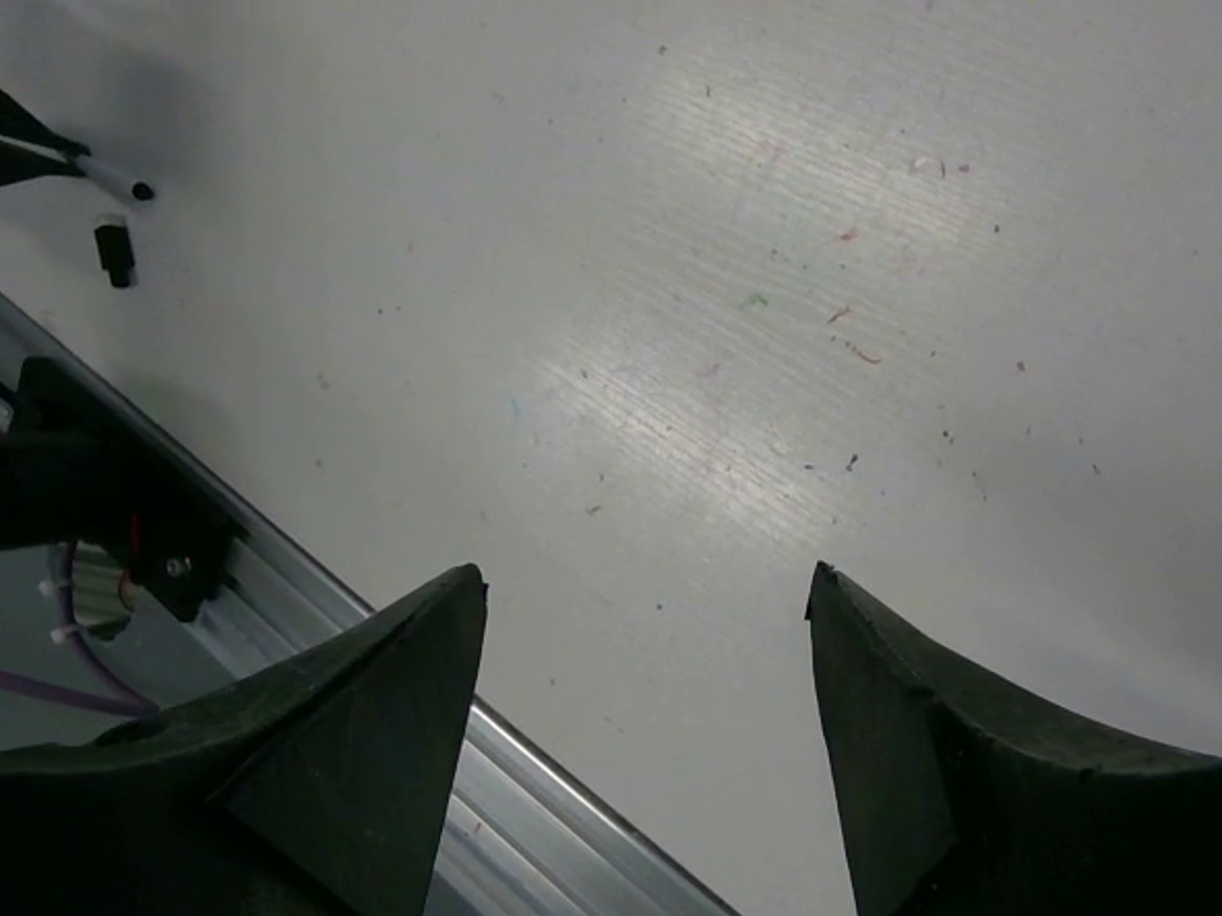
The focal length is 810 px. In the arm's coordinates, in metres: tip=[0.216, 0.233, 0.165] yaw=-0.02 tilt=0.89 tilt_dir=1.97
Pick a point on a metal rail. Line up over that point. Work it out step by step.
Metal rail: at (553, 852)
Where the gripper would land: (863, 505)
Offset right in the picture: about -0.137 m
Offset up in the picture: about -0.164 m
Picture right, in the arm's axes = (cos(yaw), sin(yaw)) = (cos(-0.02), sin(-0.02)) = (1.000, -0.020)
Picture up, in the arm's axes = (-sin(yaw), cos(yaw)) = (0.020, 1.000)
Move = offset right * picture right + offset up * picture up = -0.137 * (1.000, -0.020) + (-0.164) * (0.020, 1.000) = (-0.140, -0.161) m
Target = tip + move = (0.216, 0.233) + (-0.140, -0.161) = (0.076, 0.072) m
Distance to move = sqrt((-0.140)^2 + (-0.161)^2) = 0.213 m
Lined up already (within 0.02 m)? 0.213 >= 0.02, so no
